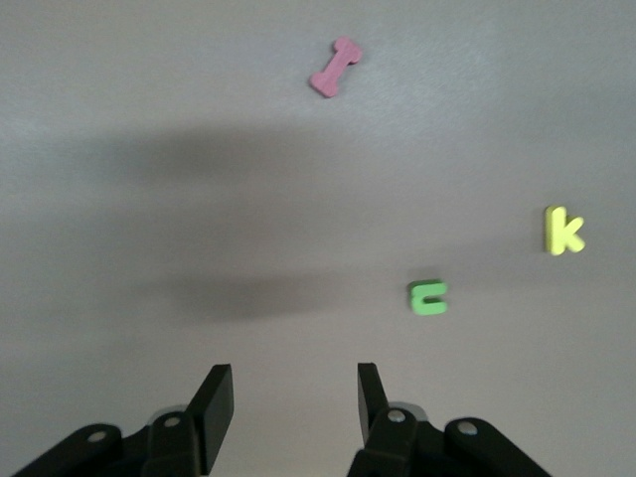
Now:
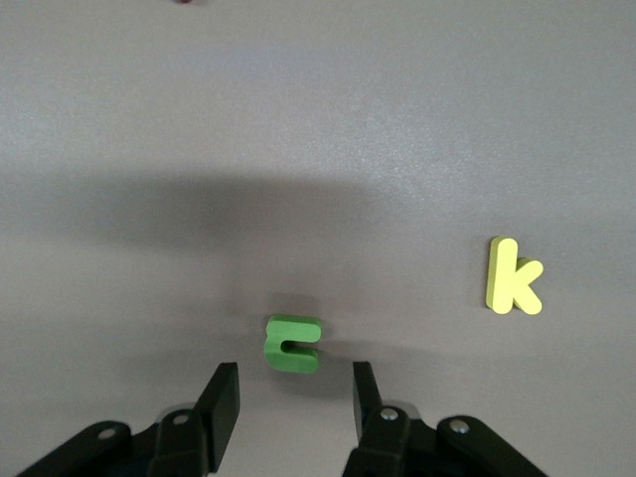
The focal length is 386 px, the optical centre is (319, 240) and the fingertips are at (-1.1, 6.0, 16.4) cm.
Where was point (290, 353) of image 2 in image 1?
[428, 303]
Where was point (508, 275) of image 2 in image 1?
[560, 230]
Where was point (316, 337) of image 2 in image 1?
[444, 290]
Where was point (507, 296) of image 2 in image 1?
[560, 244]
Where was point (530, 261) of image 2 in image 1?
[574, 218]
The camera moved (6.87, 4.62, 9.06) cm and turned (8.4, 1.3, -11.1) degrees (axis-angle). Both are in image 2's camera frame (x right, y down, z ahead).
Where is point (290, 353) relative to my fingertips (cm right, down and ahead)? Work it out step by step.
In image 1: (428, 303)
Lens distortion: small
Corrected for the turn = (428, 303) rotated by (-8.4, -1.3, 11.1) degrees = (403, 382)
Disparity in x = 403 - 290 = 113 px
Pixels from centre = 403 - 319 = 84 px
Depth = (focal length × move right - pixels from centre × move ahead) / disparity = (386 × 6.87 - 84 × 9.06) / 113 = (2651.82 - 761.04) / 113 = 1890.78 / 113 = 16.7 cm
Right of the camera = (x - centre x) × depth / focal length = (290 - 319) × 16.7 / 386 = -1.3 cm
Down from the camera = (y - centre y) × depth / focal length = (353 - 240) × 16.7 / 386 = 4.9 cm
From the fingertips = (right, down, depth) - fingertips = (-1.3, 4.9, 16.7) - (-1.1, 6.0, 16.4) = (-0.2, -1.1, 0.3) cm
Would the fingertips close on that exact spot? yes
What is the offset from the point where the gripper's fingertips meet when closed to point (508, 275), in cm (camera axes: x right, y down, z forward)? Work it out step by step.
In image 1: (560, 230)
Lens distortion: small
Corrected for the turn = (560, 230) rotated by (-8.4, -1.3, 11.1) degrees = (544, 332)
Disparity in y = 332 - 275 = 57 px
Pixels from centre = 332 - 240 = 92 px
Depth = (focal length × move down - pixels from centre × move ahead) / disparity = (386 × 4.62 - 92 × 9.06) / 57 = (1783.32 - 833.52) / 57 = 949.8 / 57 = 16.7 cm
Right of the camera = (x - centre x) × depth / focal length = (508 - 319) × 16.7 / 386 = 8.2 cm
Down from the camera = (y - centre y) × depth / focal length = (275 - 240) × 16.7 / 386 = 1.5 cm
From the fingertips = (right, down, depth) - fingertips = (8.2, 1.5, 16.7) - (-1.1, 6.0, 16.4) = (9.3, -4.5, 0.3) cm
Would the fingertips close on that exact spot? no
